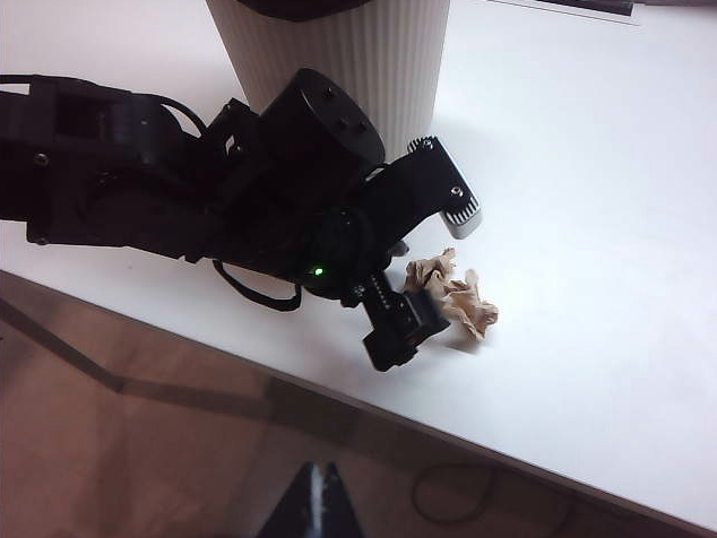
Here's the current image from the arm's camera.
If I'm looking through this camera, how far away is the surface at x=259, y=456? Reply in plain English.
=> 113.7 centimeters from the camera.
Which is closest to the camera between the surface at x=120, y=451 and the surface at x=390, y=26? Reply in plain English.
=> The closer one is the surface at x=390, y=26.
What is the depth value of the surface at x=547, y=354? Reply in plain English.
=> About 42.2 centimeters.
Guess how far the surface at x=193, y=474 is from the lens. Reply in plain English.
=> It's roughly 112.9 centimeters from the lens.
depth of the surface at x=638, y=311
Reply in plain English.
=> The depth is 43.5 centimeters.
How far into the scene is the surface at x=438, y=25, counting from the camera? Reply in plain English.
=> Around 41.6 centimeters.
